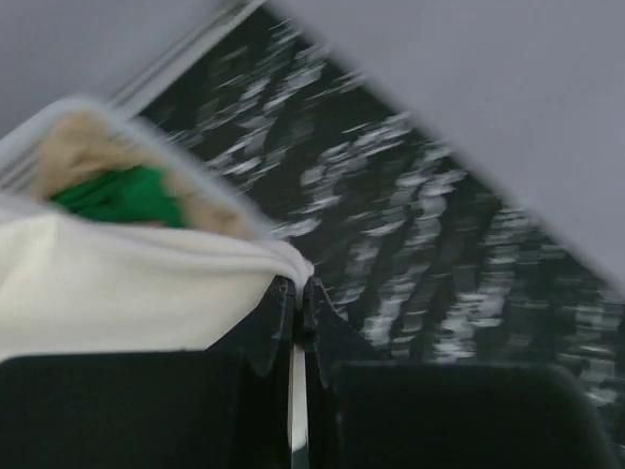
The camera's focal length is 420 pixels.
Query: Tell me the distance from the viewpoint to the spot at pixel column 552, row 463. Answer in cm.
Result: 2.9 centimetres
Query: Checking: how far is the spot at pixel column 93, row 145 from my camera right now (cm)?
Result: 37.6 centimetres
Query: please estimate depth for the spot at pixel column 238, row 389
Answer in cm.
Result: 3.6 centimetres
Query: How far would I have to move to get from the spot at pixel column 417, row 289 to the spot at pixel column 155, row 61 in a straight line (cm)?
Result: 46.8 centimetres
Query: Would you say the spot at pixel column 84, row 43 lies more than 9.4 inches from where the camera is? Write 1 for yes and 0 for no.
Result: 1
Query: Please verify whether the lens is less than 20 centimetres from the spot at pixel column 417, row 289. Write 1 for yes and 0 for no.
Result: 0
